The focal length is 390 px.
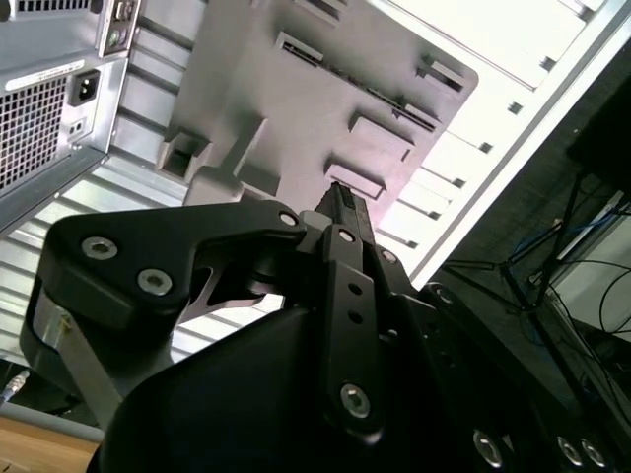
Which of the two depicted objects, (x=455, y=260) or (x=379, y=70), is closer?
(x=379, y=70)

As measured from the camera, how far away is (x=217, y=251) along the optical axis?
95 mm

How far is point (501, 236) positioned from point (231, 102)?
3.968 feet

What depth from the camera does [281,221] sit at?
11.2 cm

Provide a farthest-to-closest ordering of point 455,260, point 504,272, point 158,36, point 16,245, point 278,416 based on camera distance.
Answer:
point 455,260, point 504,272, point 16,245, point 158,36, point 278,416

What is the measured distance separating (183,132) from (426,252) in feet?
0.89

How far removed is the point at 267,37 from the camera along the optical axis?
0.31m

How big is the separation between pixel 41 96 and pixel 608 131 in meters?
1.27

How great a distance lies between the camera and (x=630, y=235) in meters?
1.18

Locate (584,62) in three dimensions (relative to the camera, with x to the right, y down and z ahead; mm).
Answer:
(218, -139, 312)

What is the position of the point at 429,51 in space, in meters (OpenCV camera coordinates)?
(0.091, -0.144, 0.306)

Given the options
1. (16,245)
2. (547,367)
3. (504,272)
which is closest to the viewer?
(16,245)

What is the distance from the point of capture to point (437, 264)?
424 millimetres

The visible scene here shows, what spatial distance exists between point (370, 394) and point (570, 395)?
7.286ft

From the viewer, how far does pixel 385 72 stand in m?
0.32

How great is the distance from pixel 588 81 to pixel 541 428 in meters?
0.34

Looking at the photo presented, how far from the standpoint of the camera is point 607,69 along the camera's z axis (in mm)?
1027

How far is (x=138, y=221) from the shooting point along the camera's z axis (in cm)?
8.6

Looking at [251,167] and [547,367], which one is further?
[547,367]

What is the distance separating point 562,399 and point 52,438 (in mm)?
2023

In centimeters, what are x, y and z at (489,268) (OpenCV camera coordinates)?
(60.6, 11.9, 134.6)

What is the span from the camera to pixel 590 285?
1291mm

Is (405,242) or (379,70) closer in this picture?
(379,70)
